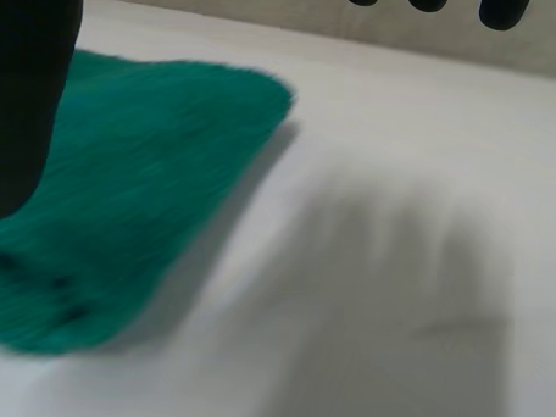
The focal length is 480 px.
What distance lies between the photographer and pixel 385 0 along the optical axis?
606mm

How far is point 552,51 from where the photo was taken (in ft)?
1.79

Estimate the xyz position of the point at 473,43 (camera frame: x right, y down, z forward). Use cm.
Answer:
(24.3, -20.5, 58.1)

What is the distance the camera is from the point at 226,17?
71.8 centimetres

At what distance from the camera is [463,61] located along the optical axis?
59.1cm

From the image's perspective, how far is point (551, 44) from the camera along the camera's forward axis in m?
0.54

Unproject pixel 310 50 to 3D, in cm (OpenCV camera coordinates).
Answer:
(3.9, -19.0, 56.6)

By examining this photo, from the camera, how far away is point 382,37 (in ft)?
2.06

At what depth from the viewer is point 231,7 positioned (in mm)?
708

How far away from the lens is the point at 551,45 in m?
0.54

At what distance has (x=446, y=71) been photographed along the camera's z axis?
518 mm
